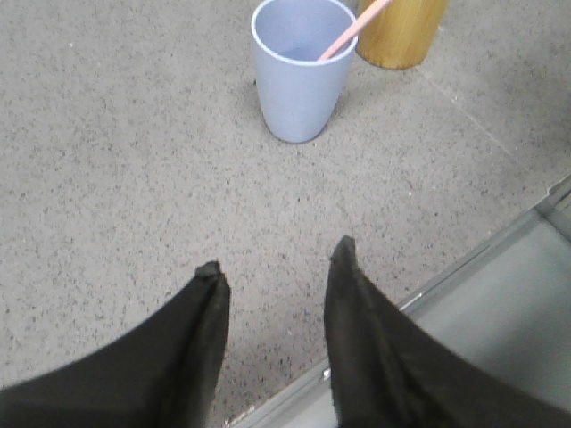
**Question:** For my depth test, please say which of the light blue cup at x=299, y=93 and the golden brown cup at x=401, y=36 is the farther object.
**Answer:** The farther one is the golden brown cup.

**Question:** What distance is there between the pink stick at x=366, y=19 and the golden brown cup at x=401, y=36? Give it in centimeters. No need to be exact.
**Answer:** The distance is about 14 cm.

